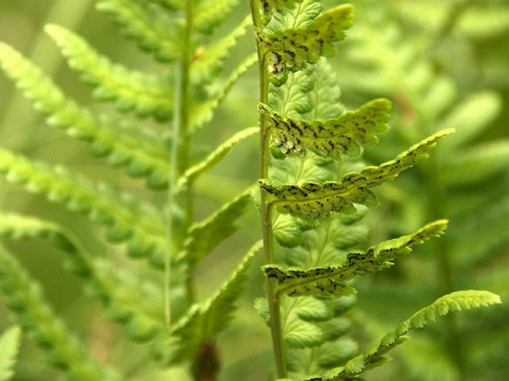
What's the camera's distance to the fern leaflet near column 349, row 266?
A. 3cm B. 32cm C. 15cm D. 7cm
B.
